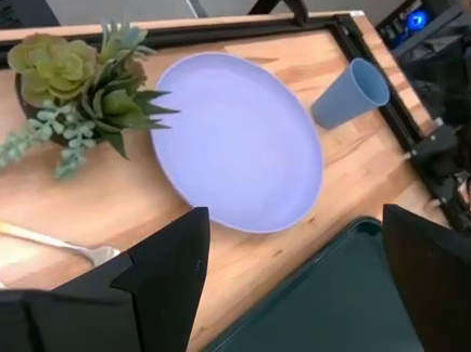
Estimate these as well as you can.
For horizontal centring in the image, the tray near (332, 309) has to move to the left.
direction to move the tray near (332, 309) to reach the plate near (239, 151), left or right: left
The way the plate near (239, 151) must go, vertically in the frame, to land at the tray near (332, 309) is down.
